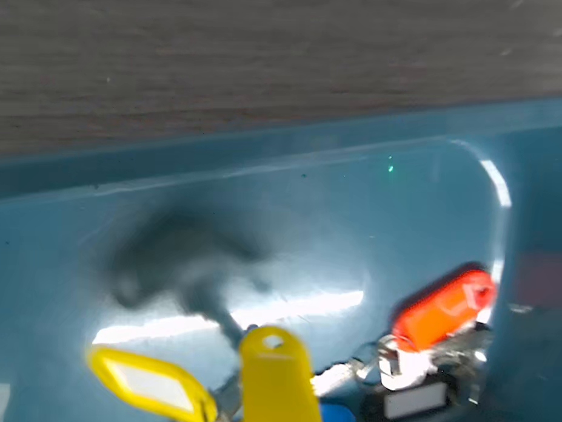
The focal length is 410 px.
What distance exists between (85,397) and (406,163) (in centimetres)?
14.3

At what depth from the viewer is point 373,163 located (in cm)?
14.7

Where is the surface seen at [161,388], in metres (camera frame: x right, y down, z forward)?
(-0.042, 0.059, 0.139)

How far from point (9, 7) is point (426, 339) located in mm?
179

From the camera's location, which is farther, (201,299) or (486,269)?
(486,269)

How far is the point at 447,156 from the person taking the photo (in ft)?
0.50

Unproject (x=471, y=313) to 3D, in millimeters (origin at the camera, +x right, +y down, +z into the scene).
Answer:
(82, 42, 173)

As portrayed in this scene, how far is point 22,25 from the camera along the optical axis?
11.5 centimetres

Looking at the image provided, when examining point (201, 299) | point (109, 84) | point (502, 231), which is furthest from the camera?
point (502, 231)

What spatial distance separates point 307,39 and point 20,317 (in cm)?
12.6

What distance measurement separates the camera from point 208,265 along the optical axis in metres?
0.14

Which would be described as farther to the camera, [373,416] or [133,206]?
[373,416]

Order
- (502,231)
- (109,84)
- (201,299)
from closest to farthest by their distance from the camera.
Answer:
(109,84) → (201,299) → (502,231)

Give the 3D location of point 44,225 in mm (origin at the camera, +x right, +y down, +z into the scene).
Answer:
(-73, 5, 126)

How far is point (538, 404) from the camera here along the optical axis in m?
0.16

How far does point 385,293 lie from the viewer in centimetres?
16.4

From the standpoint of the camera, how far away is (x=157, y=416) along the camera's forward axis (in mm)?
155

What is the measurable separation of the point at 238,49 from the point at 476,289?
5.18 inches

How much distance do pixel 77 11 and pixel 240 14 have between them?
4.5cm

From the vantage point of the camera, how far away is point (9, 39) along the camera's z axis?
0.378ft

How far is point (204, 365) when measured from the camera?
0.506ft

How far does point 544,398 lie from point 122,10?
0.20 m

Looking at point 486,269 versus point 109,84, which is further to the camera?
point 486,269
